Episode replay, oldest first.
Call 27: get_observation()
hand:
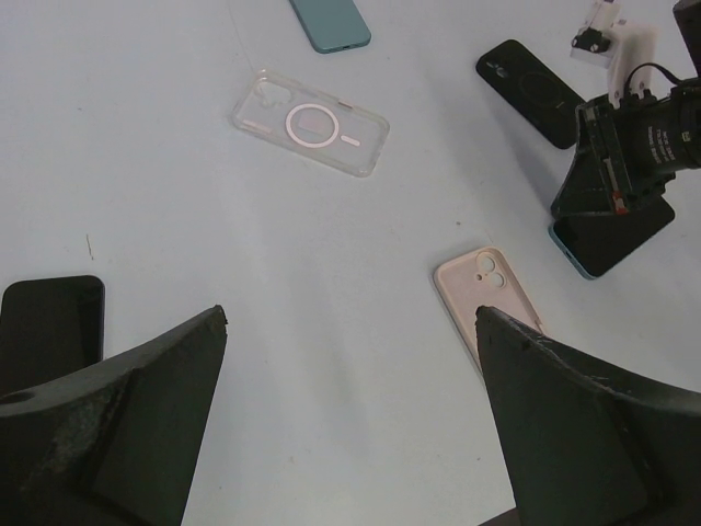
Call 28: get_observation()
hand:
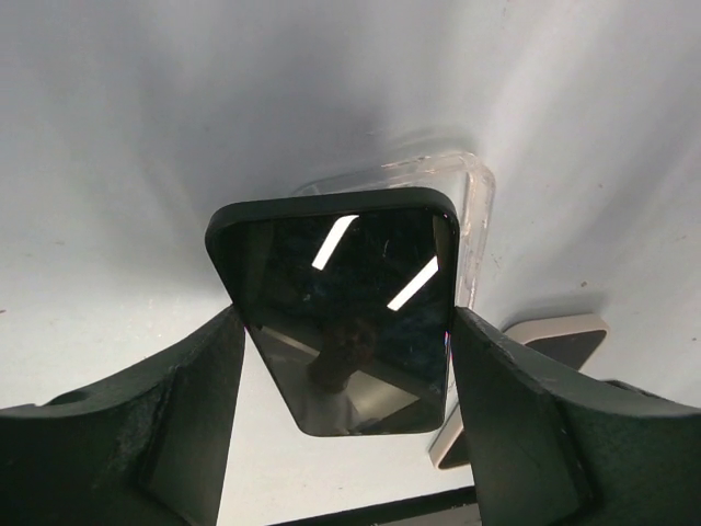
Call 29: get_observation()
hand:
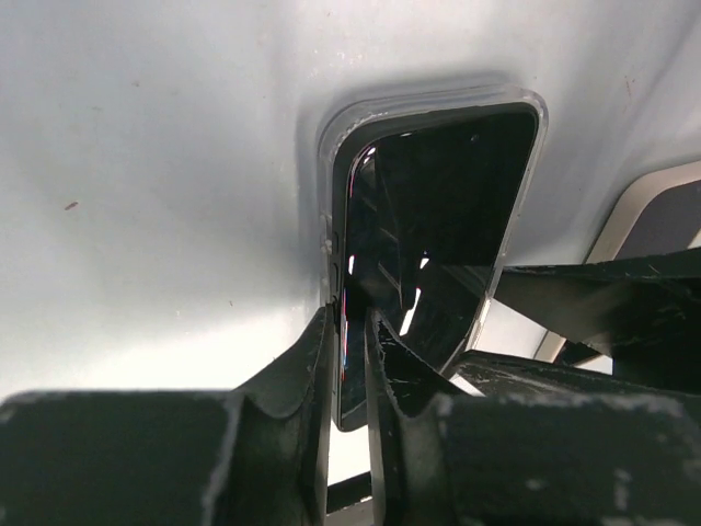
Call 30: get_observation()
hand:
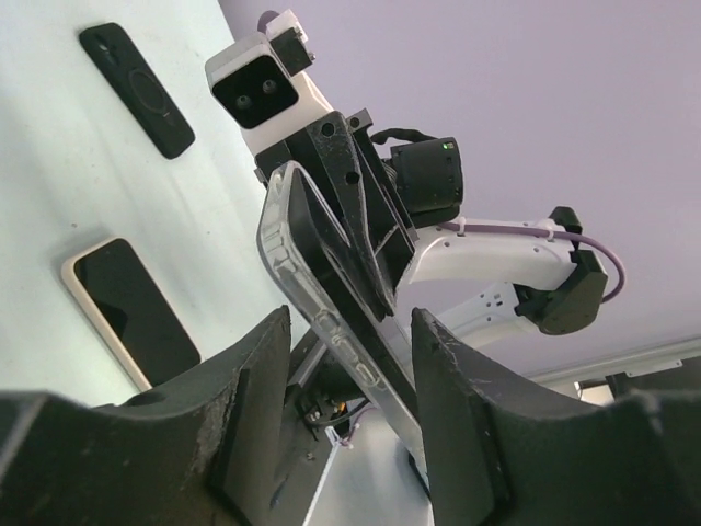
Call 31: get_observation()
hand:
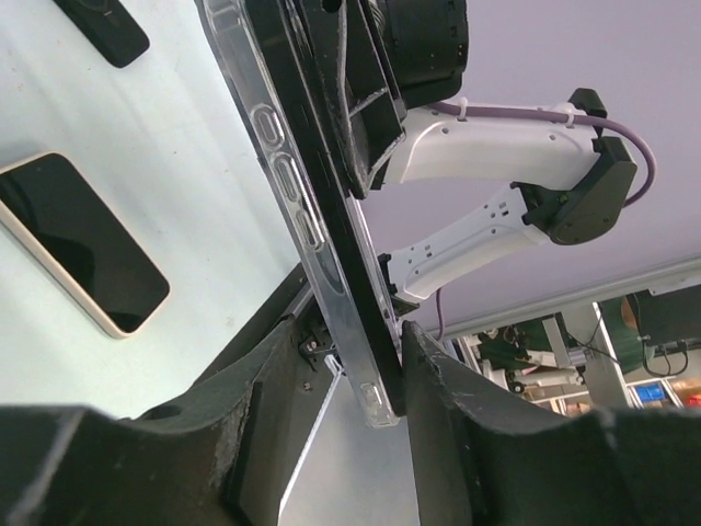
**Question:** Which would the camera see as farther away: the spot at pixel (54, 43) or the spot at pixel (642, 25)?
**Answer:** The farther one is the spot at pixel (642, 25).

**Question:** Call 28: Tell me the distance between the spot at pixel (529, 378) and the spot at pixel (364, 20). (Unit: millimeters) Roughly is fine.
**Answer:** Just about 98 mm.

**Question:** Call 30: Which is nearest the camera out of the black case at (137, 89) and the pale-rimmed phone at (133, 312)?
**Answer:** I'd say the pale-rimmed phone.

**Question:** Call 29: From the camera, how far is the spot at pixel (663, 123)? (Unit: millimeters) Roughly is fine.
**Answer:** About 187 mm from the camera.

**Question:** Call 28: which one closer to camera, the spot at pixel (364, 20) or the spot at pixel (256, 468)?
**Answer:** The spot at pixel (364, 20) is in front.

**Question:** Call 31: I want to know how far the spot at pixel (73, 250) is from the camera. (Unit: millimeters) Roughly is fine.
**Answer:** Maybe 326 mm.

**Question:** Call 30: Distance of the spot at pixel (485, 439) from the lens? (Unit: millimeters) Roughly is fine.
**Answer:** Depth: 63 mm.

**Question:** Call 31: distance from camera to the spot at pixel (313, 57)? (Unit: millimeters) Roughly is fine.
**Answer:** Depth: 164 mm.

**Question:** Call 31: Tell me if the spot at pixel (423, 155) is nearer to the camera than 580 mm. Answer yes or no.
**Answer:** Yes

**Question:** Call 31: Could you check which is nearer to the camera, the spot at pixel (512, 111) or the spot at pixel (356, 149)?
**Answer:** The closer one is the spot at pixel (356, 149).

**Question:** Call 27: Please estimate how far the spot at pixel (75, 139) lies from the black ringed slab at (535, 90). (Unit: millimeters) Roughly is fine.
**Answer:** Somewhere around 495 mm.

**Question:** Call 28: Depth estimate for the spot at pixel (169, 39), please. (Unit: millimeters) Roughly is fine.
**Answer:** The camera is 102 mm from the spot at pixel (169, 39).

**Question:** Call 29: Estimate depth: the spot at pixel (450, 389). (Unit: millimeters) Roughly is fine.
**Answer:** It's 78 mm away.

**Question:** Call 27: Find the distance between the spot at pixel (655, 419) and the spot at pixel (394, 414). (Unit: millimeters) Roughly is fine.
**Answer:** About 312 mm apart.

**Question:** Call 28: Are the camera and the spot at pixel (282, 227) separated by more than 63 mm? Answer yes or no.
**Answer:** Yes

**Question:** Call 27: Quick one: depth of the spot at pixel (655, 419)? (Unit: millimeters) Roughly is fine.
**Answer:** 60 mm or so.

